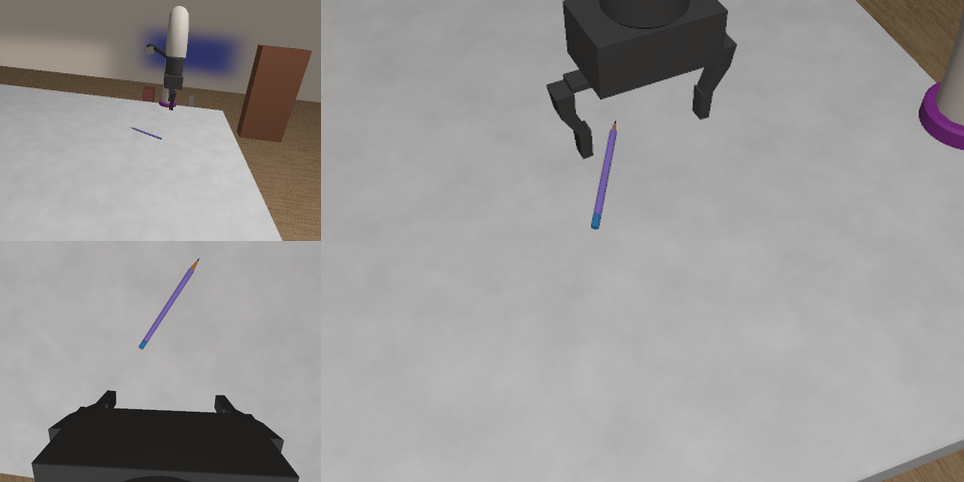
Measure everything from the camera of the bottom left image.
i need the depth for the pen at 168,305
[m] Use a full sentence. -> The pen at 168,305 appears at a camera distance of 0.265 meters.
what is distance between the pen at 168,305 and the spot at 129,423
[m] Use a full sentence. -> A string stretched from the pen at 168,305 to the spot at 129,423 would measure 0.203 meters.
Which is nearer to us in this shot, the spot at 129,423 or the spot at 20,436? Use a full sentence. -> Comparing the spot at 129,423 and the spot at 20,436, the smaller distance from the camera belongs to the spot at 129,423.
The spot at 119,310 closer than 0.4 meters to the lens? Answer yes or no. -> Yes
